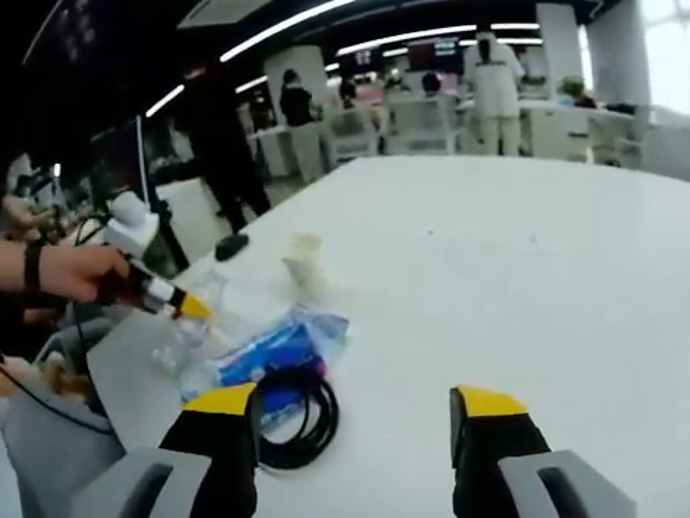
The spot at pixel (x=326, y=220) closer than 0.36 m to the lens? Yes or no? no
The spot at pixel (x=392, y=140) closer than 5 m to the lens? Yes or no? yes
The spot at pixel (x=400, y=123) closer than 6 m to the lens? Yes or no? yes
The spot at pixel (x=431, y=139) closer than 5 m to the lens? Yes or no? yes
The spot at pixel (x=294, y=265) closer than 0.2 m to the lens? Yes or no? no
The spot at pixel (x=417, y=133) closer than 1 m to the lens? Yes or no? no
